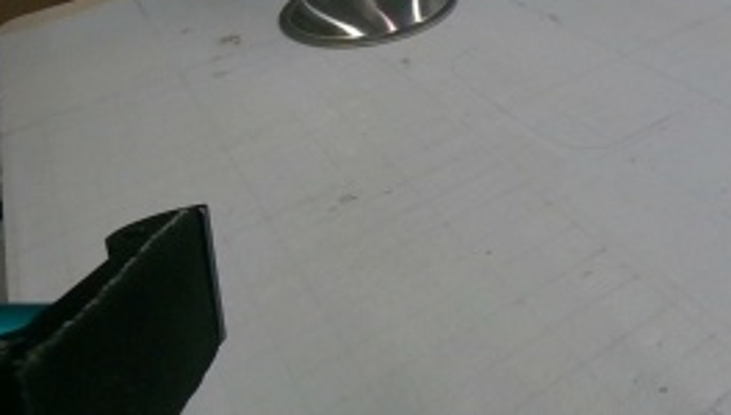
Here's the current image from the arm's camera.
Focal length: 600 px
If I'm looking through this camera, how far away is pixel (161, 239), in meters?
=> 0.083 meters.
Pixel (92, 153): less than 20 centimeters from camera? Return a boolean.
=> False
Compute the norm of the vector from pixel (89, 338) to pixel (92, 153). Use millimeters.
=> 358 millimeters.
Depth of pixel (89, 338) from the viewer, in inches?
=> 2.7 inches.
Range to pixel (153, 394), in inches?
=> 3.2 inches.
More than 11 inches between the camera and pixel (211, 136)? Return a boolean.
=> True
